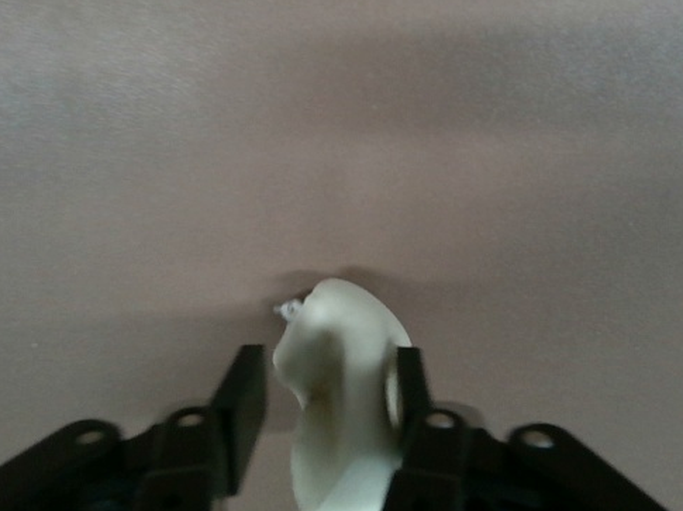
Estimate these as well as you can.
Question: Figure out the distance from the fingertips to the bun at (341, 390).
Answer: Roughly 2.1 centimetres.

